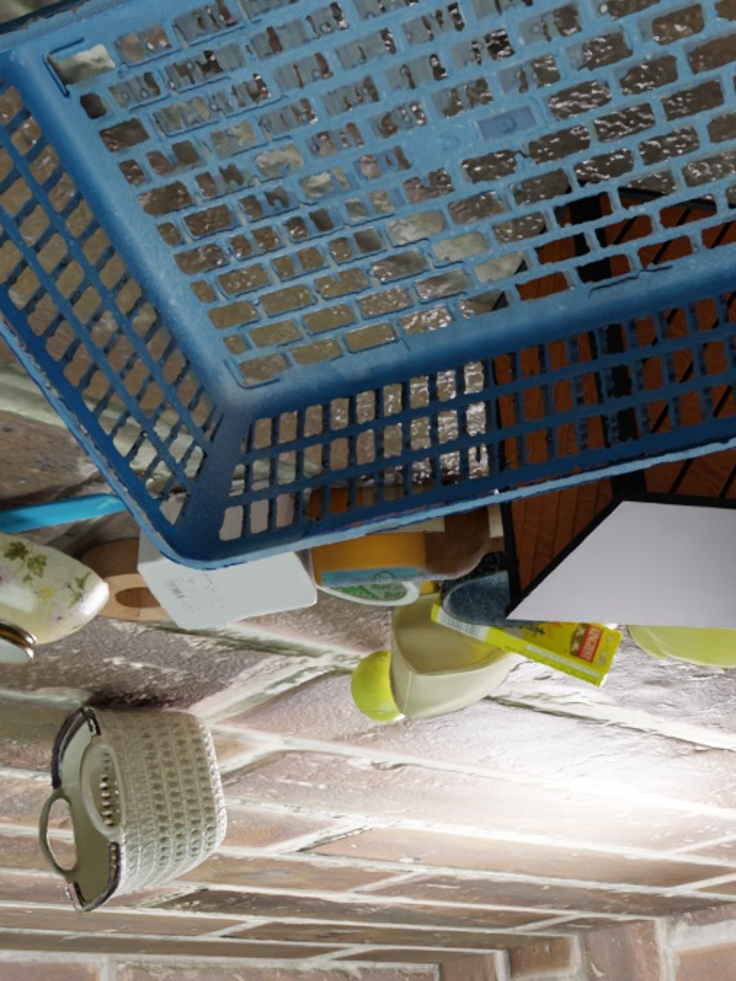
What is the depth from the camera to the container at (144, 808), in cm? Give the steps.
Opposite edges: (88, 706), (88, 911)
Actual size across the view ≈ 20.7 cm
Apparent size = 911 - 706 = 205 px
Focal length ≈ 1330 px
Distance = focal length × actual size / apparent size = 1330 × 20.7 / 205 = 134.3 cm
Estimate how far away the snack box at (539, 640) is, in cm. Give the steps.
Opposite edges: (442, 595), (613, 660)
Actual size across the view ≈ 14.5 cm
Apparent size = √((613 - 442)² + (660 - 595)²) = 183 px
Distance = focal length × actual size / apparent size = 1330 × 14.5 / 183 = 105.4 cm
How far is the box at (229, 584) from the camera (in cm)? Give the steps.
Opposite edges: (139, 574), (317, 593)
Actual size across the view ≈ 12.5 cm
Apparent size = √((317 - 139)² + (593 - 574)²) = 179 px
Distance = focal length × actual size / apparent size = 1330 × 12.5 / 179 = 92.9 cm
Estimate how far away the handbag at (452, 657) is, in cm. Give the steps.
Opposite edges: (389, 659), (520, 659)
Actual size across the view ≈ 11.1 cm
Apparent size = 520 - 389 = 131 px
Distance = focal length × actual size / apparent size = 1330 × 11.1 / 131 = 112.7 cm
